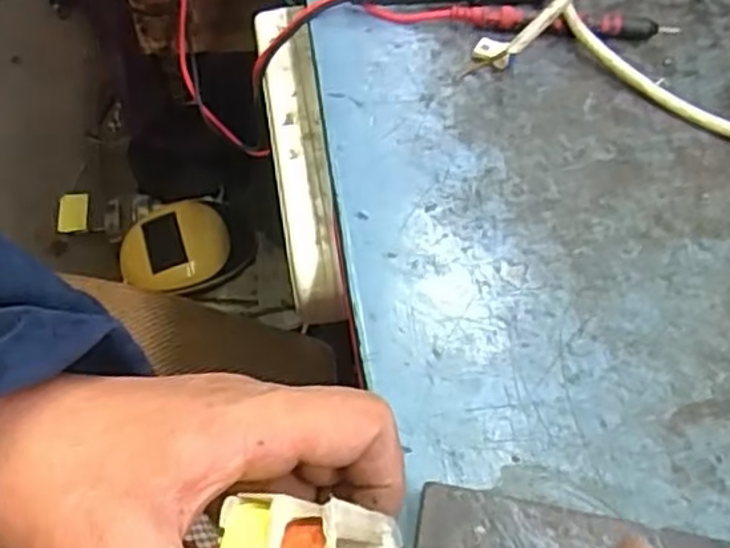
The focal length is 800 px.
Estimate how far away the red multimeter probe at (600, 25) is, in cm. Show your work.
Endpoints: (450, 15), (660, 31)
Physical size ≈ 10.2 cm
Size in pixels = √((660 − 450)² + (31 − 15)²) = 211 px
Distance from the camera = focal length × physical size ÷ size in pixels = 800 × 10.2 ÷ 211 = 38.7 cm
